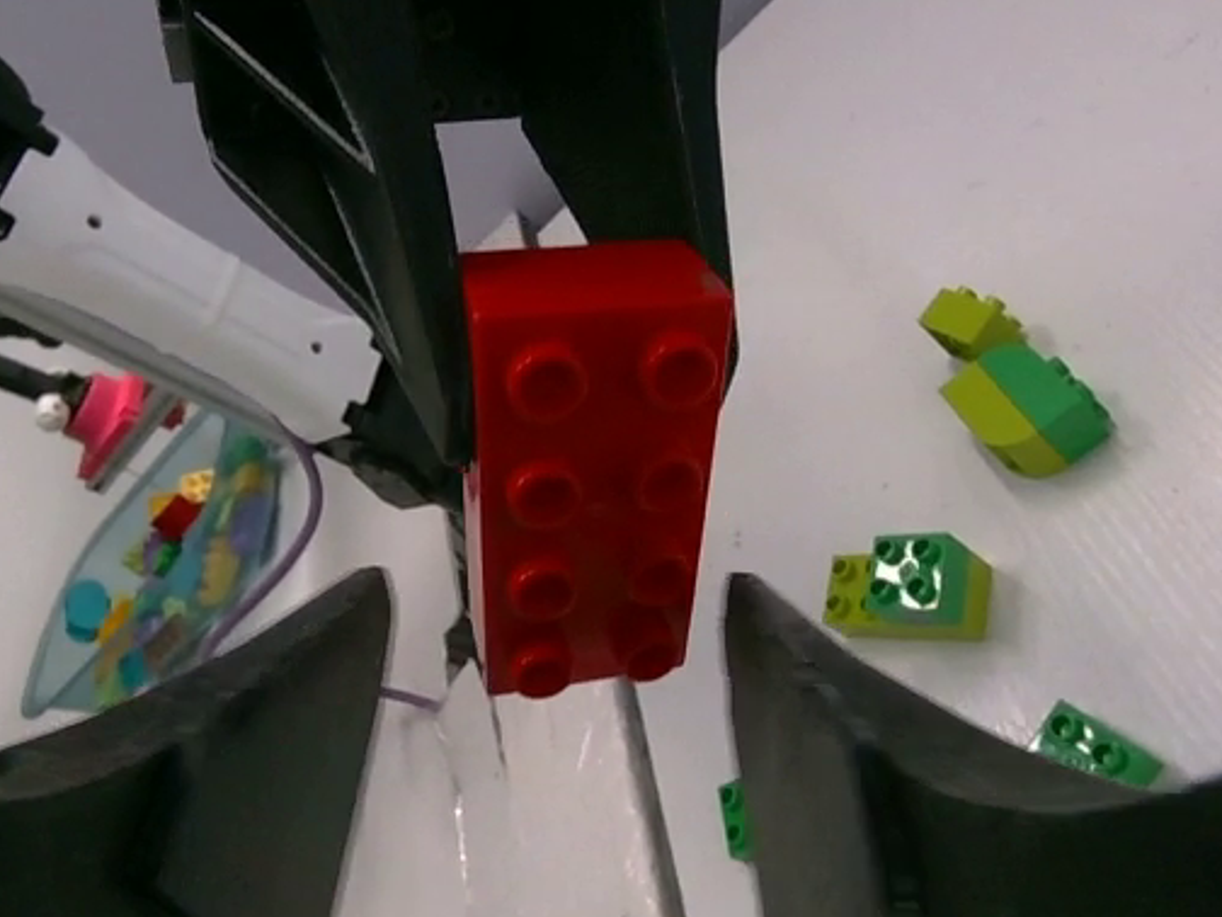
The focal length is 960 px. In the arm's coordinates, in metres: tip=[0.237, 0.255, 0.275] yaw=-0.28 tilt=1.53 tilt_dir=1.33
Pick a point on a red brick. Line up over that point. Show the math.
Red brick: pixel (595, 462)
Where the gripper would land: (1138, 884)
Gap right in the picture ≈ 0.030 m (as if seen from straight overhead; perspective puts the point's pixel left of the landing spot)
Gap up in the picture ≈ -0.002 m
Picture right, in the arm's axes = (cos(yaw), sin(yaw)) = (cos(-0.28), sin(-0.28)) = (0.961, -0.276)
Picture up, in the arm's axes = (-sin(yaw), cos(yaw)) = (0.276, 0.961)
Move = gap right × picture right + gap up × picture up = 0.030 × (0.961, -0.276) + (-0.002) × (0.276, 0.961) = (0.028, -0.010) m
New position = tip + move = (0.237, 0.255) + (0.028, -0.010) = (0.265, 0.245) m
Distance to move = √(0.028² + (-0.010)²) = 0.030 m
Lined up to begin with (within 0.02 m)? 0.030 ≥ 0.02, so no
